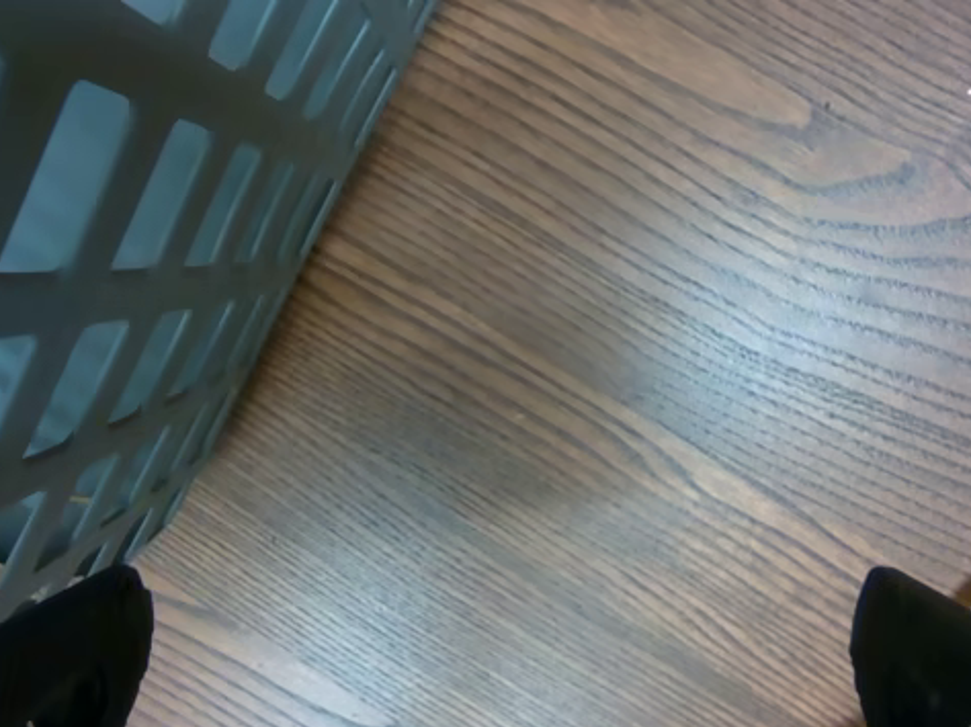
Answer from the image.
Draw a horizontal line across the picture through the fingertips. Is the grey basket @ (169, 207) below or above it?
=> Above
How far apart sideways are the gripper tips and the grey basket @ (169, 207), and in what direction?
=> Left 2.3 in
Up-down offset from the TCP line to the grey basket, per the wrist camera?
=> Up 1.8 in
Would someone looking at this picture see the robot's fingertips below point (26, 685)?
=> No
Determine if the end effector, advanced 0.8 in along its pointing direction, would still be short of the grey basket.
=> Yes
